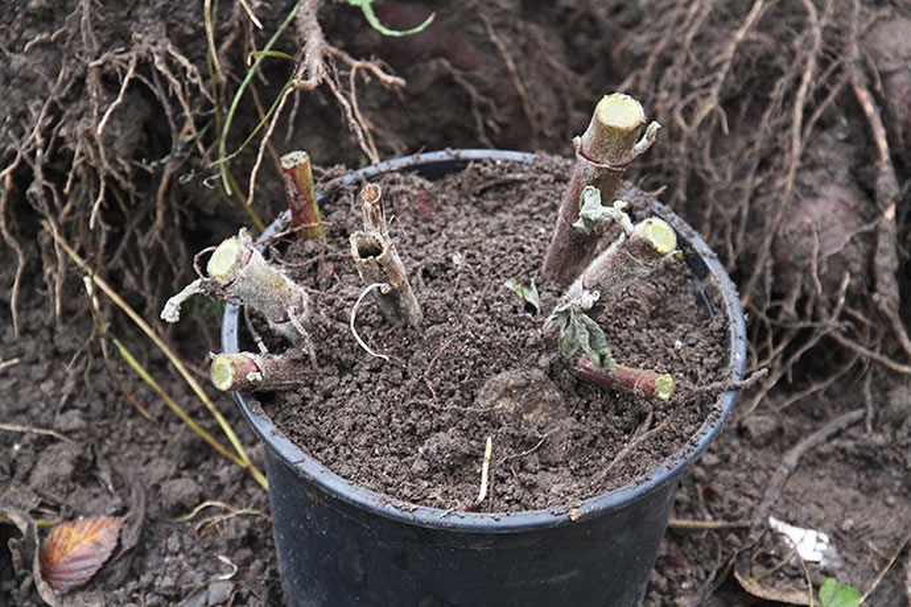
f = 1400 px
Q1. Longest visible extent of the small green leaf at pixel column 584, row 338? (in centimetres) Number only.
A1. 2.7

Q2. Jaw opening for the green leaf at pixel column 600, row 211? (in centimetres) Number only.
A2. 1.3

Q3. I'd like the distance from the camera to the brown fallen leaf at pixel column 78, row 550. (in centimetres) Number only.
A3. 61.4

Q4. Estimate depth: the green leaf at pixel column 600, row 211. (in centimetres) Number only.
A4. 47.8

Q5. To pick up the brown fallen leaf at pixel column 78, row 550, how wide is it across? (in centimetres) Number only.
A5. 2.6

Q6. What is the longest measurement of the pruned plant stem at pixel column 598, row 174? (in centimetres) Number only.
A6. 7.1

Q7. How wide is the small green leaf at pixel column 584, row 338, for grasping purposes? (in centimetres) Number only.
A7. 1.5

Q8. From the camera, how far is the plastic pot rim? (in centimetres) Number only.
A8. 47.6

